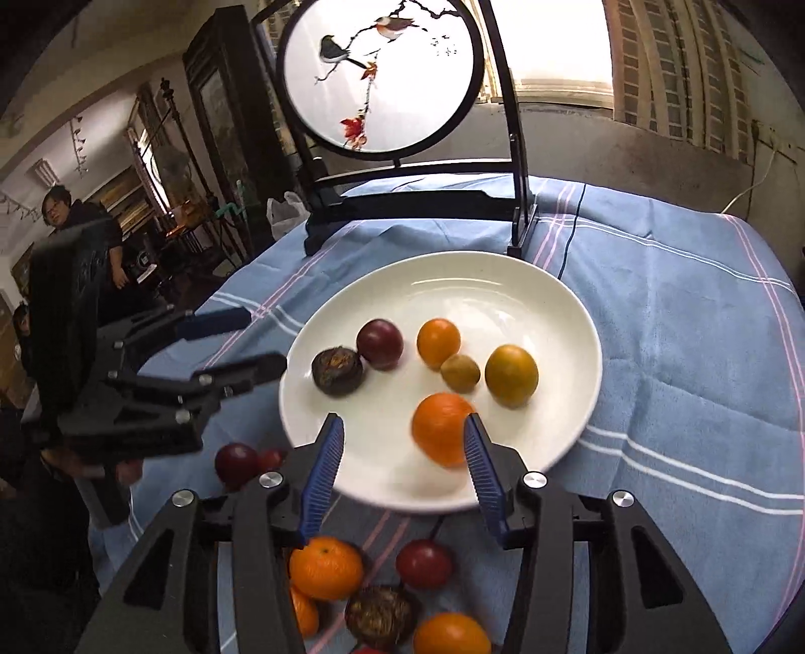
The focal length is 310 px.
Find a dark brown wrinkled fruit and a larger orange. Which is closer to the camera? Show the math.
Dark brown wrinkled fruit: pixel (336, 370), depth ~ 24.3 cm
Larger orange: pixel (441, 428), depth ~ 16.4 cm
Compare the depths: 16.4 < 24.3
Answer: larger orange
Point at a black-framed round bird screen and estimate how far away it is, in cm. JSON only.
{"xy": [378, 76], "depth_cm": 28.6}
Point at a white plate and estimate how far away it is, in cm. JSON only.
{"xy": [503, 282], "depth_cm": 28.5}
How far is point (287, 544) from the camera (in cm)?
6.2
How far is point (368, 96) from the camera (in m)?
0.31
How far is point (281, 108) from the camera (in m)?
0.36
